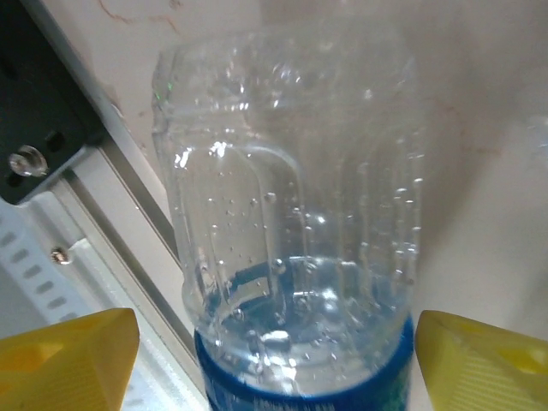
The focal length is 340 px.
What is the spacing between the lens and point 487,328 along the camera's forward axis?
0.078m

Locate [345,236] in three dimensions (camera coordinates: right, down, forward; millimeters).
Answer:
(24, 10, 110)

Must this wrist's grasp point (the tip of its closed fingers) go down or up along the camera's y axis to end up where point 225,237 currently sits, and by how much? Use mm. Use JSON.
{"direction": "up", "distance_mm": 22}

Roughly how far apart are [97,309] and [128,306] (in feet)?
0.074

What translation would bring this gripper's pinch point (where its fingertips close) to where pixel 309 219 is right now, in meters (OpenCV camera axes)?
(0.011, -0.029, 0.016)

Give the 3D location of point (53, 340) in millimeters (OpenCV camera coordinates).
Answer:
(-47, 29, 72)

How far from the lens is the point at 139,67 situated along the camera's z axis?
0.122m

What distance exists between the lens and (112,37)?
12.0 centimetres

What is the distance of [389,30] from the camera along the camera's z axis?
0.311 ft

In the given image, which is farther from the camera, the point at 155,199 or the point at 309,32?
the point at 155,199

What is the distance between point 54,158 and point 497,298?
17.9 centimetres

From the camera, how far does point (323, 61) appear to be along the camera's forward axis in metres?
0.102

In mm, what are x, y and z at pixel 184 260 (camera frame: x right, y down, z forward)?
(-37, 23, 140)

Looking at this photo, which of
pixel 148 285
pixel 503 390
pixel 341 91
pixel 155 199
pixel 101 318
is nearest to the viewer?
pixel 503 390

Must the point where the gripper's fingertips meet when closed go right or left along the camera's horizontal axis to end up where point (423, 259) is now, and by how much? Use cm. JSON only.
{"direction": "right", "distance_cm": 5.1}

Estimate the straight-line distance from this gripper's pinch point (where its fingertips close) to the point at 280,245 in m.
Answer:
0.027

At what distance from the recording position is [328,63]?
102mm

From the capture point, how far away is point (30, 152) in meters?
0.144

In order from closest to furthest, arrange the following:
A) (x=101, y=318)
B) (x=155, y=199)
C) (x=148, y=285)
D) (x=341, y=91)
(x=101, y=318) < (x=341, y=91) < (x=155, y=199) < (x=148, y=285)

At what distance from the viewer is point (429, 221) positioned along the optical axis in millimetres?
111

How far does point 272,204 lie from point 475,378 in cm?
6.9

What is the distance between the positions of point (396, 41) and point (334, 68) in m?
0.018

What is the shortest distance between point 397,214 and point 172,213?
86mm

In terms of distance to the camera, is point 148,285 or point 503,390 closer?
point 503,390

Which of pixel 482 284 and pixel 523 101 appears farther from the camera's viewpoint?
pixel 482 284

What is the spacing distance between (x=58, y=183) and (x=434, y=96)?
160 millimetres

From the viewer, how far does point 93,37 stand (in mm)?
123
